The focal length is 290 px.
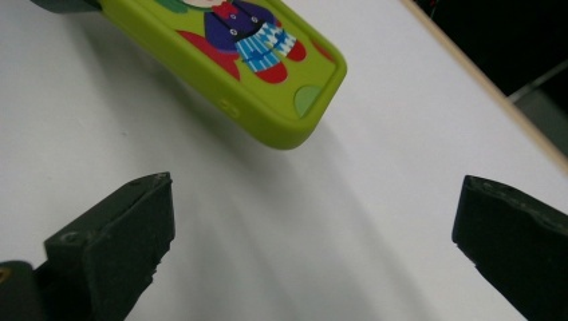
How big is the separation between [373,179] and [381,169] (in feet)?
0.04

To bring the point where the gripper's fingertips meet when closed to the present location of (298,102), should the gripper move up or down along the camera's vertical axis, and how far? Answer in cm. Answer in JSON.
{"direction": "up", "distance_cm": 2.9}

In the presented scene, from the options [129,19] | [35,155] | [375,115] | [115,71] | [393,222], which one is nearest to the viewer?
[129,19]

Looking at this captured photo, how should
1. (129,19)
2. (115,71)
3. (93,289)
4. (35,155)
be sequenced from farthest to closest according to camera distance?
1. (115,71)
2. (35,155)
3. (129,19)
4. (93,289)

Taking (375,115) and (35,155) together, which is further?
(375,115)

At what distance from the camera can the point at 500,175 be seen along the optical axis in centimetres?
26.0

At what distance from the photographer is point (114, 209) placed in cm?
6.3

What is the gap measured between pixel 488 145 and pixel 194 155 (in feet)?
0.90

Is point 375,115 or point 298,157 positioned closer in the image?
point 298,157

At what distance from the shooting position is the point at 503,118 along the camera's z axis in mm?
322

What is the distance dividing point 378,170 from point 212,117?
4.60 inches

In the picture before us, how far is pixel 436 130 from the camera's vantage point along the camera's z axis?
0.842ft

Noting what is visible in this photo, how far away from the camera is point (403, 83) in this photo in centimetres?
27.6

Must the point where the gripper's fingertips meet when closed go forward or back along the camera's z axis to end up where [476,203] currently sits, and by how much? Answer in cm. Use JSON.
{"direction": "back", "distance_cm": 3.2}

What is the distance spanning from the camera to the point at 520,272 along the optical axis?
0.07 m

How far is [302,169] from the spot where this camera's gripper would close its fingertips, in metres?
0.07

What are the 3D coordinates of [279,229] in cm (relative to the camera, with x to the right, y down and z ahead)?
(-0.2, 3.6, 15.2)

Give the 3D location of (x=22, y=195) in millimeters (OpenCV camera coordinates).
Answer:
(-105, 14, 116)

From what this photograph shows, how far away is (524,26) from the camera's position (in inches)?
42.88

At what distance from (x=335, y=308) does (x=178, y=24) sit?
0.14 m

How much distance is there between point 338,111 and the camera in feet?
0.71

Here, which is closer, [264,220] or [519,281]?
[519,281]

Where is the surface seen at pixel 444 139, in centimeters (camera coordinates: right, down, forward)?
(14.0, -1.8, 25.4)

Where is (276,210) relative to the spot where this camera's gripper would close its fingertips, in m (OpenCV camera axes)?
(-0.013, 0.020, 0.044)

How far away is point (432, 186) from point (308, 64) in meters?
0.15

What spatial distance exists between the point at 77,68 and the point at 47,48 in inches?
0.71

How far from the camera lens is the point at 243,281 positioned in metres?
0.13
